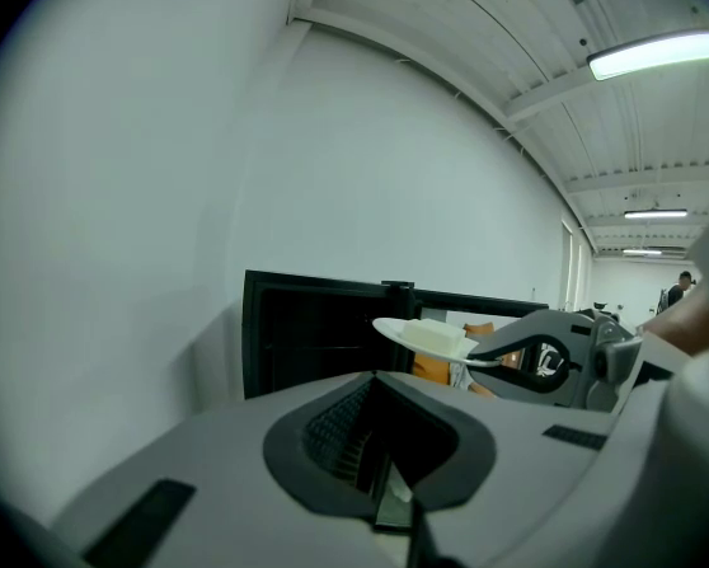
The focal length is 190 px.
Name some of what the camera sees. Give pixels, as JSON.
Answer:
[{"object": "cabinet", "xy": [304, 337]}, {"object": "plate", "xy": [393, 329]}]

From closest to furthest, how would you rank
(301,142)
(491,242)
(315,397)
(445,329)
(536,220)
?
1. (315,397)
2. (445,329)
3. (301,142)
4. (491,242)
5. (536,220)

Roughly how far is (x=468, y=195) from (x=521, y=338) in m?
1.40

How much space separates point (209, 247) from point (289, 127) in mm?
664

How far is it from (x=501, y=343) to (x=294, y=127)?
43.93 inches

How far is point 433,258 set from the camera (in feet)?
3.58

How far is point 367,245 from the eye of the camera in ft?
3.12

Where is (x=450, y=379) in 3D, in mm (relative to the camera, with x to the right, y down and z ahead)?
(498, 512, 881)

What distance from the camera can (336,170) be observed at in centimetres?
86.0

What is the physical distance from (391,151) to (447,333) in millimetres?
1120

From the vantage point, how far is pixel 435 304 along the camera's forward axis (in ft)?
1.36

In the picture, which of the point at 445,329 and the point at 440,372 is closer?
the point at 445,329

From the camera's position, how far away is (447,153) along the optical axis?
106.9 cm

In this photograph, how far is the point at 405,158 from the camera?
97.3 cm

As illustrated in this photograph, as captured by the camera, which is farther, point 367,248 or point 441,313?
point 367,248

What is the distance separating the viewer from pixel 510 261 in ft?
4.51

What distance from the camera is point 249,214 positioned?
2.481 feet

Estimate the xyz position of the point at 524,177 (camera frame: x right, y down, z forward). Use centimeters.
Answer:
(176.9, -114.4, 141.2)
